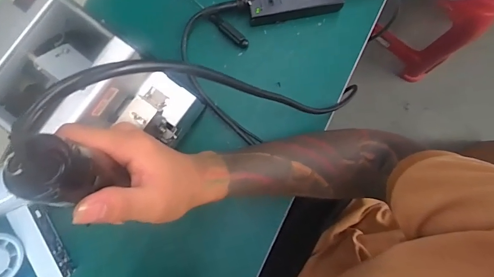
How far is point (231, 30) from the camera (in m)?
0.431
